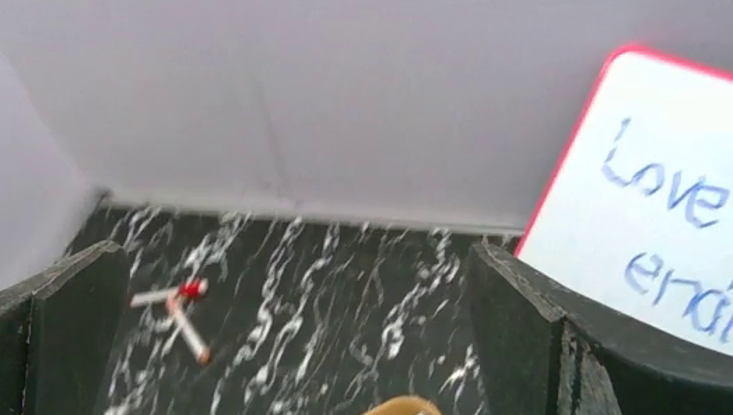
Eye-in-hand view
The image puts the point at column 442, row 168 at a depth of 80 cm.
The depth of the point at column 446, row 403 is 66 cm.
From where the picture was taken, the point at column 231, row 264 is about 86 cm away.
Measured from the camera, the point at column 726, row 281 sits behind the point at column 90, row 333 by 44 cm.
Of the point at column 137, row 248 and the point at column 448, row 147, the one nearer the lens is the point at column 448, row 147.
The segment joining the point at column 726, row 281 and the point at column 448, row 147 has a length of 34 cm.
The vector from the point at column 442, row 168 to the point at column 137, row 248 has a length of 48 cm.
